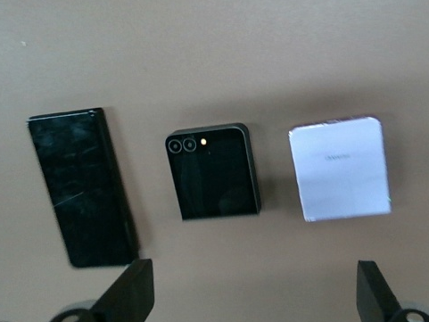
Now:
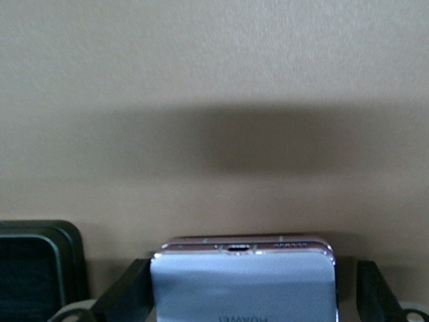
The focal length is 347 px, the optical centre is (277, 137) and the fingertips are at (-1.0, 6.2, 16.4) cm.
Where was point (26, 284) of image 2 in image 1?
[229, 151]
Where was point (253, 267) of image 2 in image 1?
[340, 130]
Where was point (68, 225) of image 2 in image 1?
[243, 125]
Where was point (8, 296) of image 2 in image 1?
[221, 158]
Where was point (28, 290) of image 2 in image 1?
[230, 154]
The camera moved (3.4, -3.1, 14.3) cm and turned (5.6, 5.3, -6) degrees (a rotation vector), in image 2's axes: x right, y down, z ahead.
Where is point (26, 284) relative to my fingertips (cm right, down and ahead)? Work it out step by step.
Match in image 1: (229, 151)
Lens distortion: small
Corrected for the turn = (229, 151) rotated by (-5.6, -5.3, 6) degrees = (192, 179)
Parallax in x = 192 − 26 = 166 px
Pixels from centre = 192 − 277 = -85 px
Depth = (focal length × move right − pixels from centre × move ahead) ÷ parallax = (347 × 3.4 − (-85) × 14.3) ÷ 166 = (1179.8 − (-1215.5)) ÷ 166 = 2395.3 ÷ 166 = 14.4 cm
Right of the camera = (x − centre x) × depth ÷ focal length = (26 − 277) × 14.4 ÷ 347 = -10.4 cm
Down from the camera = (y − centre y) × depth ÷ focal length = (284 − 137) × 14.4 ÷ 347 = 6.1 cm
Offset = (right, down, depth) − fingertips = (-10.4, 6.1, 14.4) − (-1.0, 6.2, 16.4) = (-9.4, -0.1, -2.0) cm
If I closed now, would that point be between the fingertips? no
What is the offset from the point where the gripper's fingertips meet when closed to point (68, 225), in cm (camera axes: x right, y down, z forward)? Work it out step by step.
Match in image 1: (243, 125)
Lens distortion: small
Corrected for the turn = (243, 125) rotated by (-5.6, -5.3, 6) degrees = (210, 154)
Parallax in x = 210 − 68 = 142 px
Pixels from centre = 210 − 277 = -67 px
Depth = (focal length × move right − pixels from centre × move ahead) ÷ parallax = (347 × 3.4 − (-67) × 14.3) ÷ 142 = (1179.8 − (-958.1)) ÷ 142 = 2137.9 ÷ 142 = 15.1 cm
Right of the camera = (x − centre x) × depth ÷ focal length = (68 − 277) × 15.1 ÷ 347 = -9.1 cm
Down from the camera = (y − centre y) × depth ÷ focal length = (225 − 137) × 15.1 ÷ 347 = 3.8 cm
Offset = (right, down, depth) − fingertips = (-9.1, 3.8, 15.1) − (-1.0, 6.2, 16.4) = (-8.1, -2.4, -1.3) cm
If I closed now, would that point be between the fingertips? no
